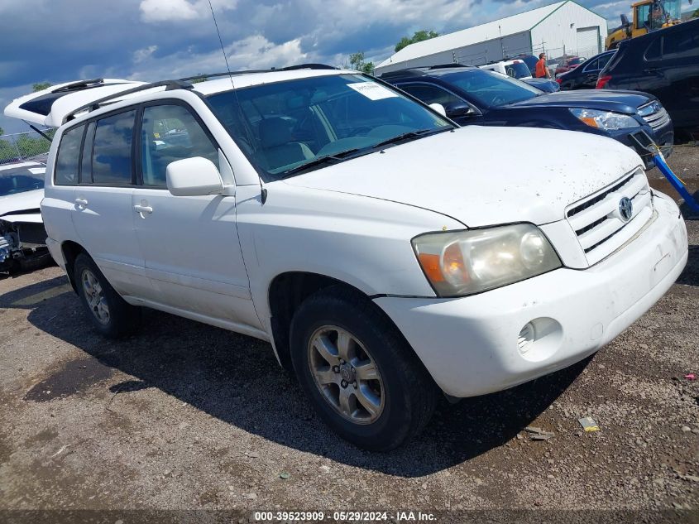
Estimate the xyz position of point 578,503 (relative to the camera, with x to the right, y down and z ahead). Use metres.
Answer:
(0.91, 0.96, 2.44)

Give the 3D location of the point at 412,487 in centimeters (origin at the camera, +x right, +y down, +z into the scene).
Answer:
(28, 100, 272)

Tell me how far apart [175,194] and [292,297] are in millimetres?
816

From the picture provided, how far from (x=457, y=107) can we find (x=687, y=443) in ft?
16.5

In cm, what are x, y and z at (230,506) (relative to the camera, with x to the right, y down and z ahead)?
(-55, 112, 281)

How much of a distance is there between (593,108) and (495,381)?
522 cm

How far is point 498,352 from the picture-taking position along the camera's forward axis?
2363mm

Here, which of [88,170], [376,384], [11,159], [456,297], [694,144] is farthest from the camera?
[11,159]

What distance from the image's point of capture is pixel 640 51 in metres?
9.90

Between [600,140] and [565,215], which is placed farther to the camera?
[600,140]

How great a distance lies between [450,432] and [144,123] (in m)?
2.74

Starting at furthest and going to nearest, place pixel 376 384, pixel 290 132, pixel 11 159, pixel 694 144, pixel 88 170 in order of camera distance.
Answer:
pixel 11 159, pixel 694 144, pixel 88 170, pixel 290 132, pixel 376 384

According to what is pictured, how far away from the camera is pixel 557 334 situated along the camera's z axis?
243cm

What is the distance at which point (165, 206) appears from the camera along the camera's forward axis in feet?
12.1

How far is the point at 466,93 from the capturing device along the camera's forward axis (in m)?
7.61

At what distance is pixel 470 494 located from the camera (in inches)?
103

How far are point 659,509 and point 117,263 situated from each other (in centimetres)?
367

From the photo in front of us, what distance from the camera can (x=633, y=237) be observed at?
2.89m

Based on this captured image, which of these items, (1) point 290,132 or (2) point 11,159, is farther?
(2) point 11,159

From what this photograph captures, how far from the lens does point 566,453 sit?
2766 millimetres

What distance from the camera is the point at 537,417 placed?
3.07 metres

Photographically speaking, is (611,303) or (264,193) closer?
(611,303)

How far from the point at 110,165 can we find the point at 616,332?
3.53m
